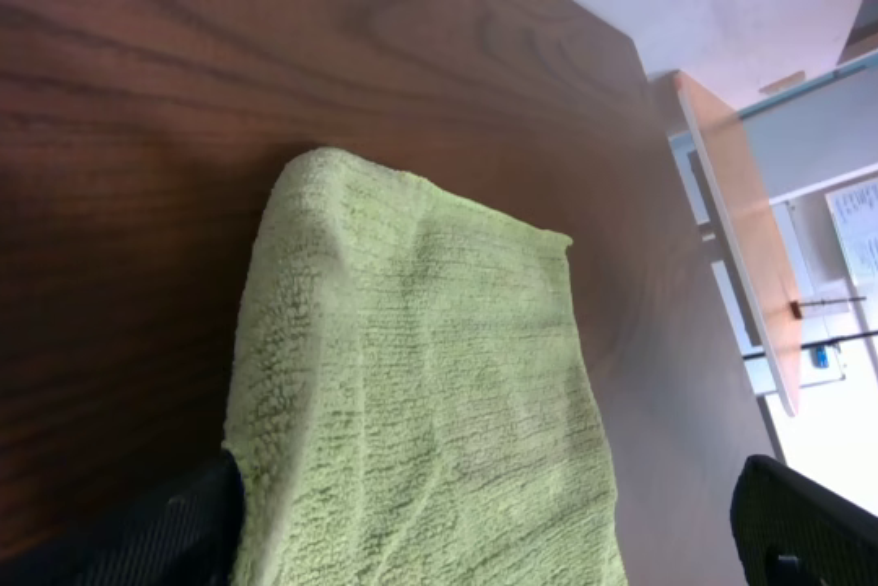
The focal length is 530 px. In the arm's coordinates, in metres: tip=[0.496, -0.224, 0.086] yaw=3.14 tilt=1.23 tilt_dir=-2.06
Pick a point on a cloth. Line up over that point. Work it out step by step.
Cloth: pixel (415, 441)
Where the gripper would land: (197, 519)
Gap right in the picture ≈ 0.071 m
Gap up in the picture ≈ 0.035 m
Picture right, in the arm's axes = (cos(yaw), sin(yaw)) = (cos(3.14), sin(3.14)) = (-1.000, 0.002)
Picture up, in the arm's axes = (-sin(yaw), cos(yaw)) = (-0.002, -1.000)
Move = gap right · picture right + gap up · picture up = 0.071 · (-1.000, 0.002) + 0.035 · (-0.002, -1.000) = (-0.071, -0.035) m
New position = tip + move = (0.496, -0.224) + (-0.071, -0.035) = (0.425, -0.259) m
Distance to move = √((-0.071)² + (-0.035)²) = 0.079 m
Lined up to begin with (within 0.02 m)? 0.079 ≥ 0.02, so no
